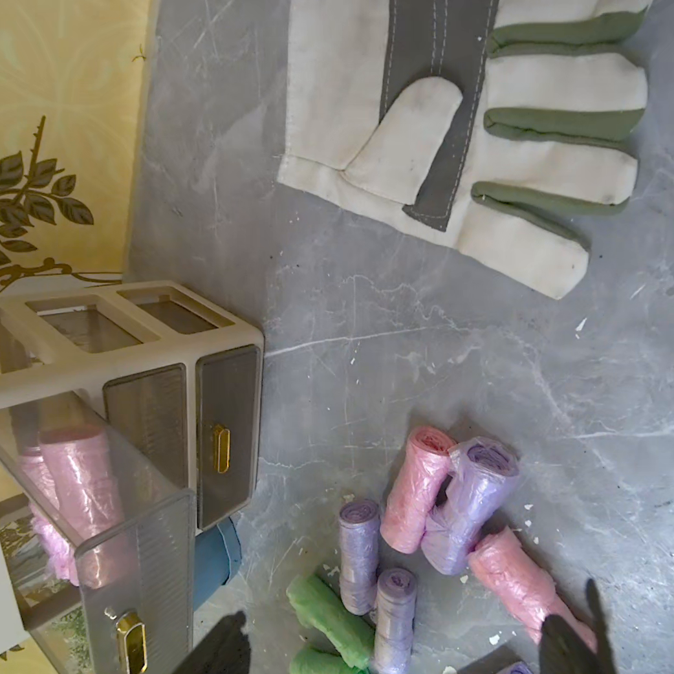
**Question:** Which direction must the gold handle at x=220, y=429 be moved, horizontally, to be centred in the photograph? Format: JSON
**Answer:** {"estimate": "right"}

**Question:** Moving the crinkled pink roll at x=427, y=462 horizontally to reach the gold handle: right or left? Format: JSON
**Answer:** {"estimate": "left"}

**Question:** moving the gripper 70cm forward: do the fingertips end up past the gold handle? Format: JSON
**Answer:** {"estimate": true}

